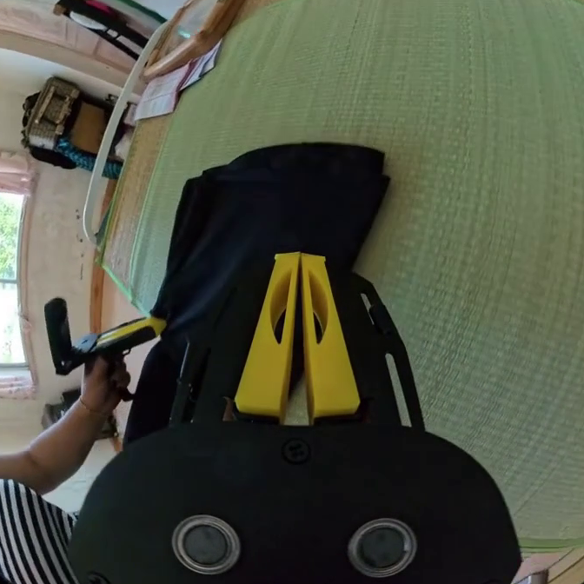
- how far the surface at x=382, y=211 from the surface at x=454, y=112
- About 15.7 centimetres.
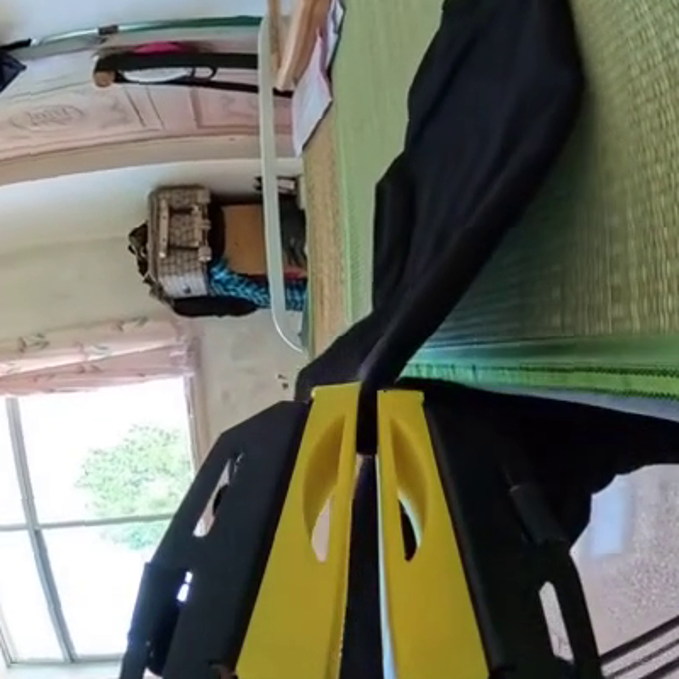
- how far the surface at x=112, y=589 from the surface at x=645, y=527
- About 430.9 centimetres.
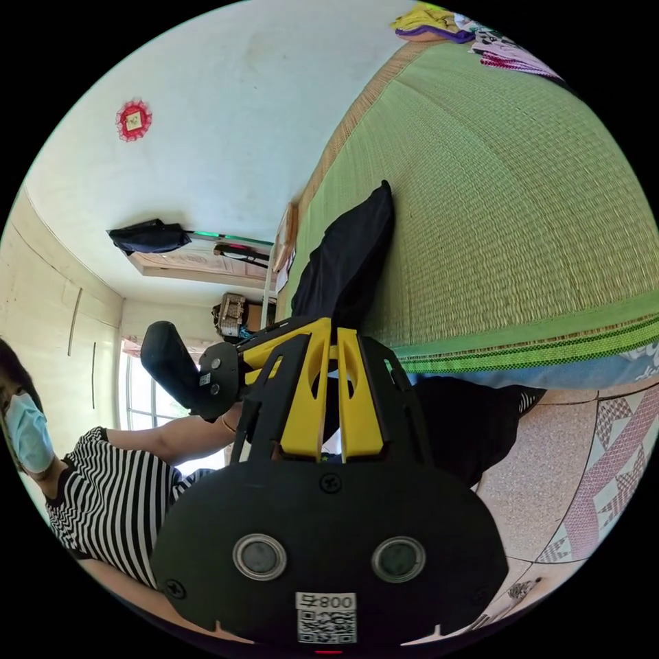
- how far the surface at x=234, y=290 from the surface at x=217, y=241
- About 129.3 centimetres.
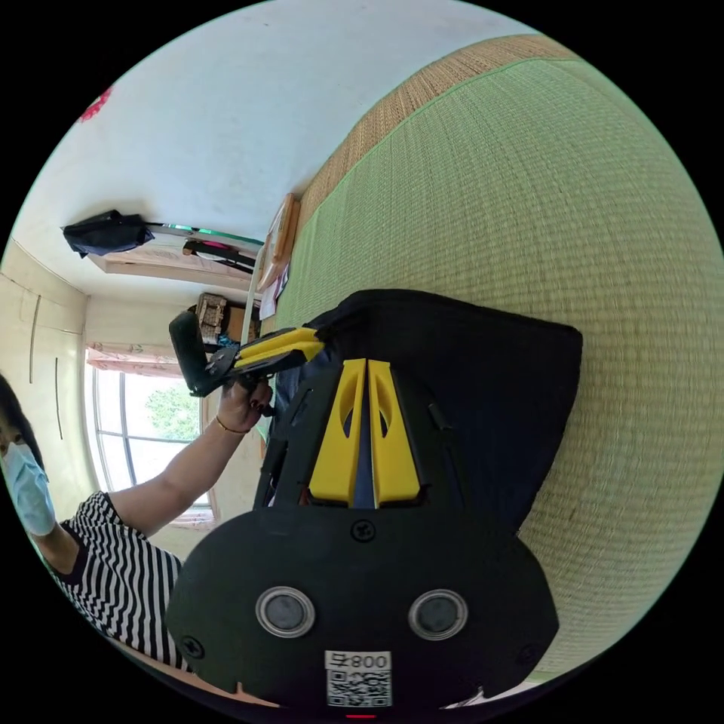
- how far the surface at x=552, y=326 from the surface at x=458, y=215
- About 16.8 centimetres.
